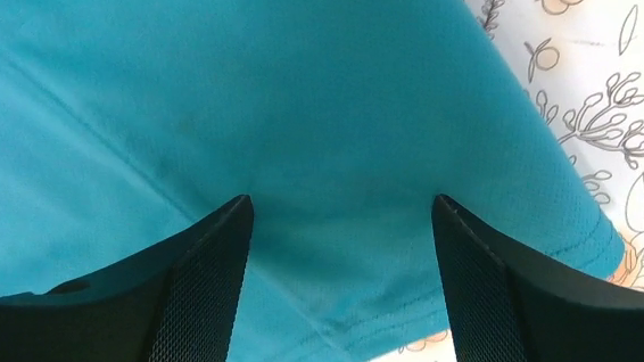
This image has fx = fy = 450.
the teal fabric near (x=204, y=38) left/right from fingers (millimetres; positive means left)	39
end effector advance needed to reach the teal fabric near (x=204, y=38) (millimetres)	25
